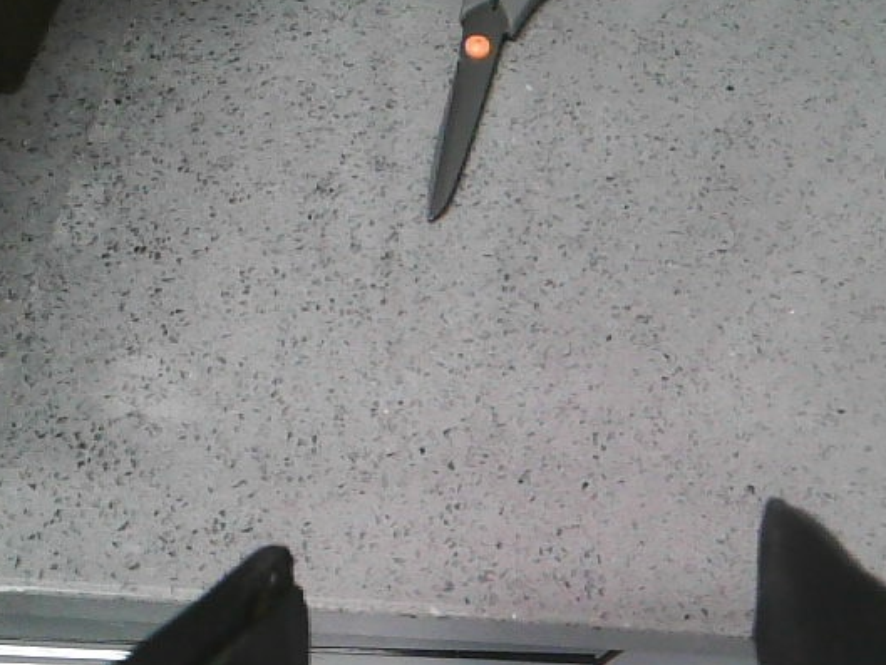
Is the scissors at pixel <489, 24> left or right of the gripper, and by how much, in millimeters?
left 17 mm

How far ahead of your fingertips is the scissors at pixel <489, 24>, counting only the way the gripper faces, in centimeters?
about 25.7 cm

